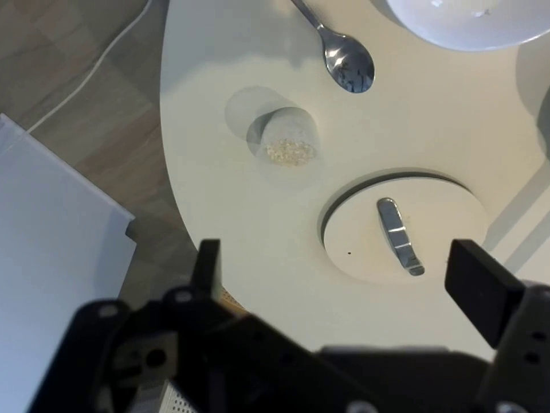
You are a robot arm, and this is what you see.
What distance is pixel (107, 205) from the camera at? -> 156.7 cm.
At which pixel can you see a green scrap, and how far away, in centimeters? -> No green scrap in this image.
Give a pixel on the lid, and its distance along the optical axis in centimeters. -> (435, 223), 54.2 cm
